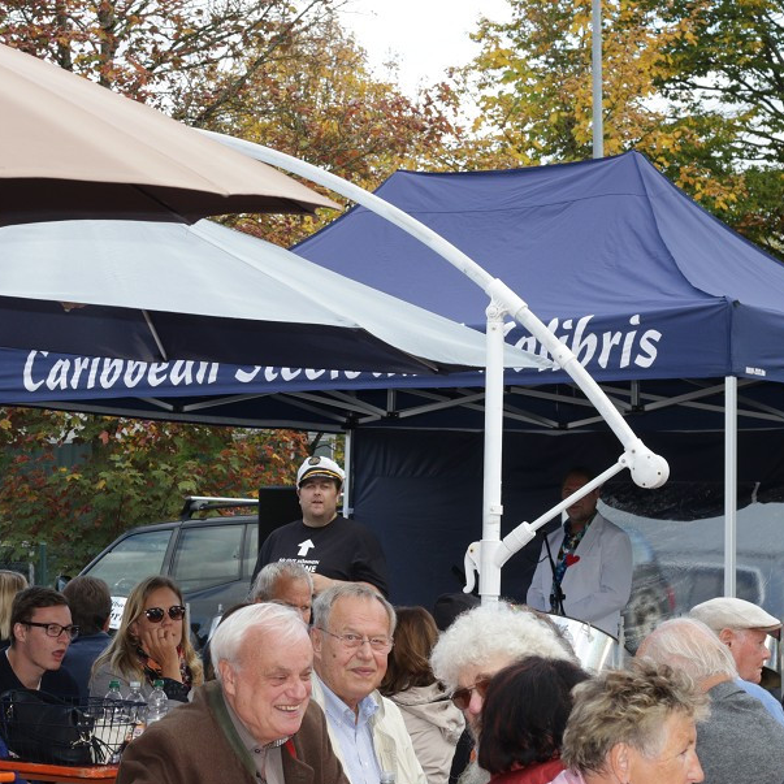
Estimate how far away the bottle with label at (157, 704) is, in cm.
656.6
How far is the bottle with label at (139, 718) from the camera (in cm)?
638.3
